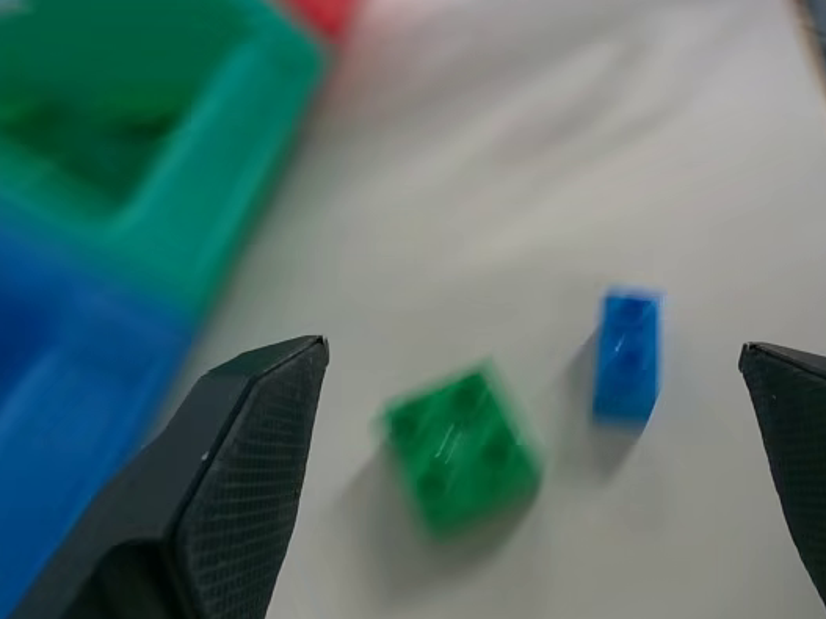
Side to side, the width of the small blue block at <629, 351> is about 17 mm.
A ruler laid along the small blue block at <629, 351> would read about 38 mm.
